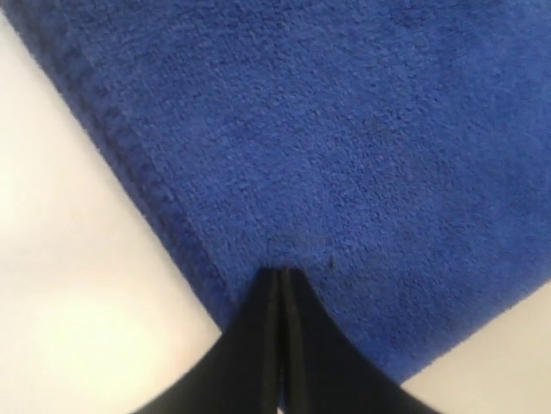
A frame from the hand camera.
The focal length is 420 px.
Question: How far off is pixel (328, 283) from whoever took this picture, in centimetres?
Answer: Looks like 12.7 centimetres.

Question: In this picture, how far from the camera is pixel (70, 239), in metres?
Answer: Maybe 0.109 metres.

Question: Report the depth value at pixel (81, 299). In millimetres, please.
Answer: The camera is 113 millimetres from pixel (81, 299).

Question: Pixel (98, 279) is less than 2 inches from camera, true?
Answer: No.

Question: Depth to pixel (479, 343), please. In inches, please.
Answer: The depth is 6.1 inches.

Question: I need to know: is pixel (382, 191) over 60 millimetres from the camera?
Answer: Yes.

